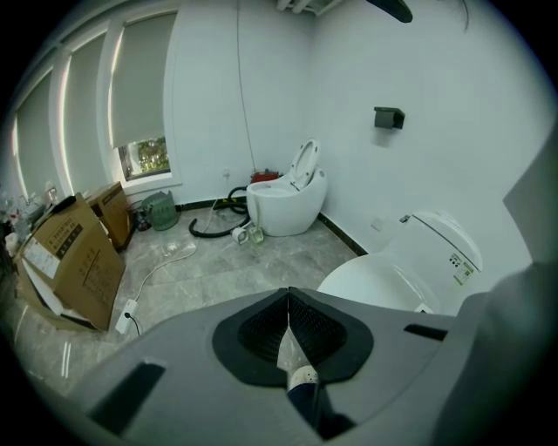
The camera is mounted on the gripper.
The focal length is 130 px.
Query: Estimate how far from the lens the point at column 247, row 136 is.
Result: 1253 millimeters.
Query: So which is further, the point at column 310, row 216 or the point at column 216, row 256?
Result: The point at column 310, row 216.
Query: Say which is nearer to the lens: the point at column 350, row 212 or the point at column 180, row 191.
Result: The point at column 350, row 212.
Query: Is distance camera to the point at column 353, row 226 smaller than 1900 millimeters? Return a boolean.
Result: True
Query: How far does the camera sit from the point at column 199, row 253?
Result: 921 millimeters.
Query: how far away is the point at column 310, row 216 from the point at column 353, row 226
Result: 392 millimeters.
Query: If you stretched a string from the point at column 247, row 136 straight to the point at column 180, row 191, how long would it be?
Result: 984 millimeters.
